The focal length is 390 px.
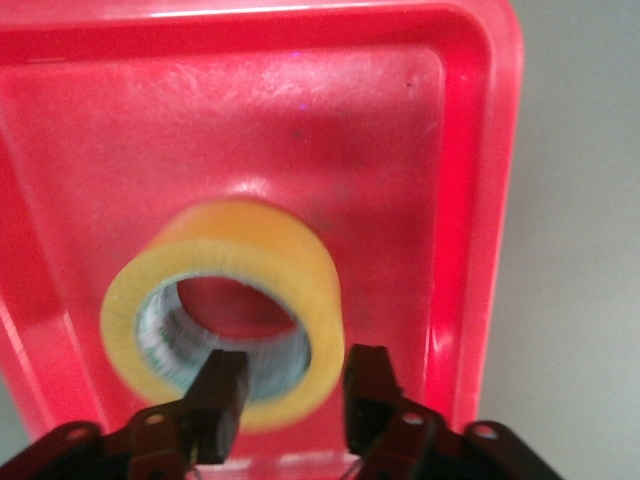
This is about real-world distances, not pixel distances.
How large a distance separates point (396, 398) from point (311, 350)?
0.228 ft

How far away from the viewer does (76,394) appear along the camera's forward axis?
0.789 ft

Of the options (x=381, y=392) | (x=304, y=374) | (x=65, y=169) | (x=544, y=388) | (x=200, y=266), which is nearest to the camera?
(x=381, y=392)

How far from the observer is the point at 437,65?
184 mm

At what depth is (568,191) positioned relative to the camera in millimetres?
211

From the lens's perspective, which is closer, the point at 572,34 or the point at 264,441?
the point at 572,34

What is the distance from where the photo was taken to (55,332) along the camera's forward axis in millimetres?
224

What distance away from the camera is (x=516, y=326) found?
0.793 ft

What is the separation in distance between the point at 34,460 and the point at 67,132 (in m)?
0.160

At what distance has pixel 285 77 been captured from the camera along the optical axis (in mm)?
185

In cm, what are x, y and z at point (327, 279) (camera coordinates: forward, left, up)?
(19.9, -0.3, -1.9)

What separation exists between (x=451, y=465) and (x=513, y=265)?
16.0 centimetres

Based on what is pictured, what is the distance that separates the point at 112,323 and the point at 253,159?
103mm

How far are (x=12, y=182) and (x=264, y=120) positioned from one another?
133 mm

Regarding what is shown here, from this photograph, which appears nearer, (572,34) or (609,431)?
(572,34)

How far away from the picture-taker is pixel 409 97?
18.9 cm

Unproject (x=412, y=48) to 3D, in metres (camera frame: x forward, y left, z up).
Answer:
(0.181, -0.042, 0.091)

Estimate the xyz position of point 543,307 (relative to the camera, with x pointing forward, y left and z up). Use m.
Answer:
(0.237, -0.136, -0.041)

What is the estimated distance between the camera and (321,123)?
0.193 metres

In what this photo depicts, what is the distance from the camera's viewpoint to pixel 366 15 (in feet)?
0.530

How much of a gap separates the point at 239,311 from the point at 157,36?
14.8cm

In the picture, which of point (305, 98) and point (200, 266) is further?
point (305, 98)

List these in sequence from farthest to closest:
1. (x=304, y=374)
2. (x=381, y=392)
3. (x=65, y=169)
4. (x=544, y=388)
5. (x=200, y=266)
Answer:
1. (x=544, y=388)
2. (x=65, y=169)
3. (x=304, y=374)
4. (x=200, y=266)
5. (x=381, y=392)
